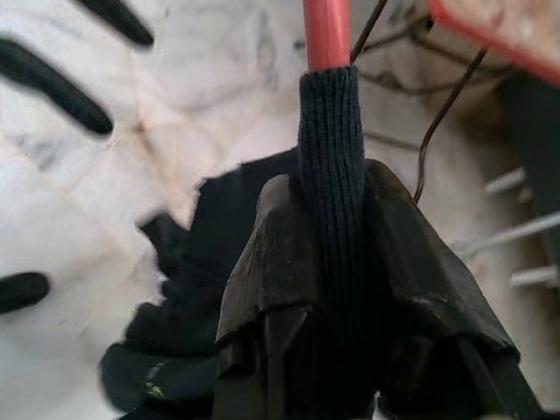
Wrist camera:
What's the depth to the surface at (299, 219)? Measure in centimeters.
6.7
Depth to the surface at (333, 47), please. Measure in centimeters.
6.8
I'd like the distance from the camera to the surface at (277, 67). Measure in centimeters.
120.3
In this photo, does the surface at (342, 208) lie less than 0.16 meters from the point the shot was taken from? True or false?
true
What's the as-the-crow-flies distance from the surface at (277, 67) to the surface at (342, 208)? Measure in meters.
1.228
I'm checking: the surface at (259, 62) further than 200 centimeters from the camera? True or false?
false
